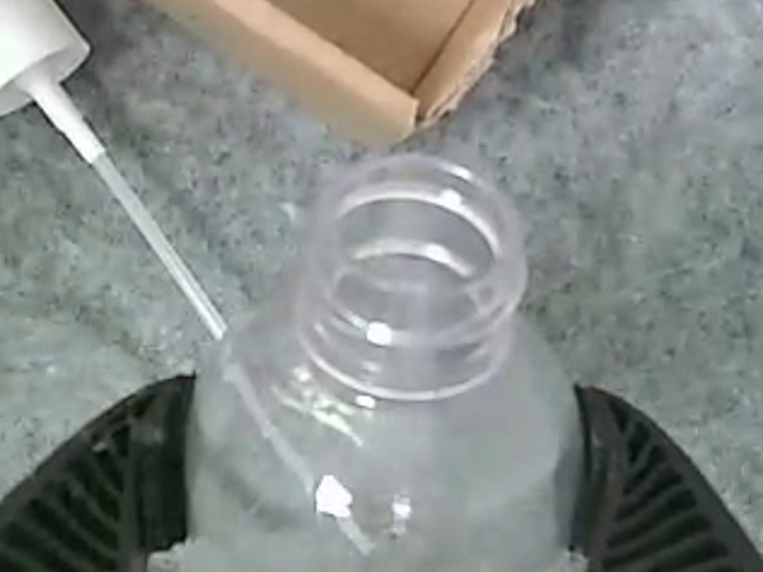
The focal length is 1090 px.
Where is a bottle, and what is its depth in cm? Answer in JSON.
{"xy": [445, 510], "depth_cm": 12.2}
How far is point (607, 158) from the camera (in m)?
0.219
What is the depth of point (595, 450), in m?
0.124
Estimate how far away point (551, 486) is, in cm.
12.5
